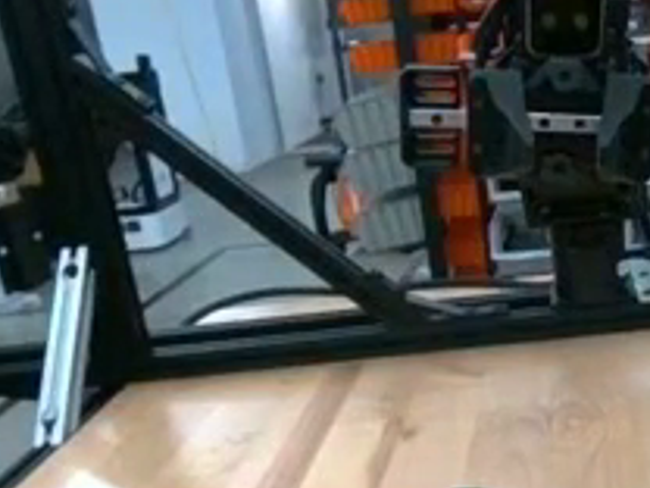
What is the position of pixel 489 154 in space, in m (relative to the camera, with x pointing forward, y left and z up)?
(0.564, -0.092, 0.050)

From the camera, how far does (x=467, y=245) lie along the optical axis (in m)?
2.74

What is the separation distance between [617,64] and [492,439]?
23.2 centimetres

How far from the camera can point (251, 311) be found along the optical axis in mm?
896

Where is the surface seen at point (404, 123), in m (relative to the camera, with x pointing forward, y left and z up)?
(0.593, -0.048, 0.068)

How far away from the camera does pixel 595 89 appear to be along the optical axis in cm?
56.6

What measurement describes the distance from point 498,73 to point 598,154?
0.07 metres

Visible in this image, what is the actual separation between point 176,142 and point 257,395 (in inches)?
7.40

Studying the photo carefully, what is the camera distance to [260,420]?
684 mm

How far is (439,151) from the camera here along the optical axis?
59.5cm

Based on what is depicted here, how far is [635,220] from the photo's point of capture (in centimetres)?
76.5

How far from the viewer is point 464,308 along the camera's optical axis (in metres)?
0.78

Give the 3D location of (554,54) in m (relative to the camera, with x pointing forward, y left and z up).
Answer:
(0.584, -0.133, 0.110)

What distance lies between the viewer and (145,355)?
2.655 feet

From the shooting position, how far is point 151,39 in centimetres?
588.3
